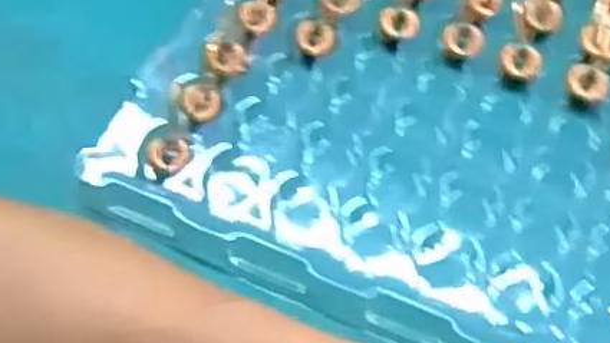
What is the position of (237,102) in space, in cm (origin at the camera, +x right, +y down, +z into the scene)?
(-3.5, -3.7, 42.3)

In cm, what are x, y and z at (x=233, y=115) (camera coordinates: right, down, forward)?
(-3.7, -2.9, 41.8)

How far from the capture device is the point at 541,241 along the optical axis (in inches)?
15.03

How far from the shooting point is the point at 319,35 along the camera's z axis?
44.0 centimetres

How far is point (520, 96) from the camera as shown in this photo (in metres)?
0.424

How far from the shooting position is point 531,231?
38.5cm

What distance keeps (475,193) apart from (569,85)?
0.079 m

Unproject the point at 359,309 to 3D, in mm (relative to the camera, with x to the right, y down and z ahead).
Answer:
(26, 63, 376)

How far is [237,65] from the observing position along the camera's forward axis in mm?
435

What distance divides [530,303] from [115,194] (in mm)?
203

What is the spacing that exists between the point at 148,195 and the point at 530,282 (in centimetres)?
18.6

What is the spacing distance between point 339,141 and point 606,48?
0.505 ft

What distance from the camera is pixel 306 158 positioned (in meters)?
0.413

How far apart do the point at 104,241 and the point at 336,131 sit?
14.0 cm

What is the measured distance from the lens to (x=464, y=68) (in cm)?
43.1

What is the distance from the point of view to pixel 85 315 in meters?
0.318

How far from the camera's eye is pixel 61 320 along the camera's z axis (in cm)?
31.9
